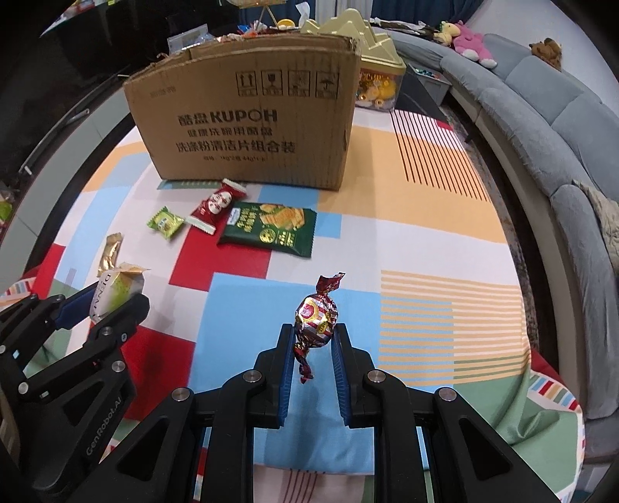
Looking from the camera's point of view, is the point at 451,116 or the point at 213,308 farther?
the point at 451,116

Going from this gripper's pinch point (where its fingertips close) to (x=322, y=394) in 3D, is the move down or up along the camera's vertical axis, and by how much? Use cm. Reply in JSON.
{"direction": "down", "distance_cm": 6.2}

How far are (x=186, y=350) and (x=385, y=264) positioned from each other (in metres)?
0.197

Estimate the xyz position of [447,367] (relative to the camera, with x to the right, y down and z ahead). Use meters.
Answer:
(0.118, 0.089, 0.173)

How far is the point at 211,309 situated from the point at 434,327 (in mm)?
199

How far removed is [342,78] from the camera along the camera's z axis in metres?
0.136

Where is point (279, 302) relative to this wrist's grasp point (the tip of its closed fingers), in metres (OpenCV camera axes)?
(-0.030, -0.006, 0.070)

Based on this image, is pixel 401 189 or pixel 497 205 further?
pixel 497 205

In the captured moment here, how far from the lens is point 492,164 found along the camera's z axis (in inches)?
37.18

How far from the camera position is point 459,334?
0.187 metres

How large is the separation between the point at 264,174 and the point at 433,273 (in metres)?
0.204

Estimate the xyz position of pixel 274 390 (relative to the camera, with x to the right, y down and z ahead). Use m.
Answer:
(-0.013, 0.041, 0.070)

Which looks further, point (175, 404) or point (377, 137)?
point (377, 137)

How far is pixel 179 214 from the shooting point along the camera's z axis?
242mm

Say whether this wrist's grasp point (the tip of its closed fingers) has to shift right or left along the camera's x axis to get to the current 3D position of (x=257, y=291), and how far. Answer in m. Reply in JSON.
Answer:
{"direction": "left", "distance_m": 0.049}

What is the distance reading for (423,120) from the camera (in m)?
0.356

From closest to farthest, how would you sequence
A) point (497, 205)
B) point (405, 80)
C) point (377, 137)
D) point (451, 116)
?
point (377, 137)
point (405, 80)
point (497, 205)
point (451, 116)

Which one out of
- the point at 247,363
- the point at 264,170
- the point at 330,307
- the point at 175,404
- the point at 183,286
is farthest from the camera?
the point at 264,170

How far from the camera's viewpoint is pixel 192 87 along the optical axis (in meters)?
0.145

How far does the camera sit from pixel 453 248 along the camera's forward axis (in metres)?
0.229

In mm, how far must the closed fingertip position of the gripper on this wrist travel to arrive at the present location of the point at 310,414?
82

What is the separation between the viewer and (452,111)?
123.0 centimetres

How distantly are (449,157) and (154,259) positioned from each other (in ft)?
1.429

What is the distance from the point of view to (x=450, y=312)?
0.197m

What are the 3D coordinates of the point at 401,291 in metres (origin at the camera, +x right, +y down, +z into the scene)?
(0.081, 0.022, 0.206)

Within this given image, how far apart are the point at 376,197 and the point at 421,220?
0.188ft

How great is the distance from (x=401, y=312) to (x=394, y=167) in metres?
0.193
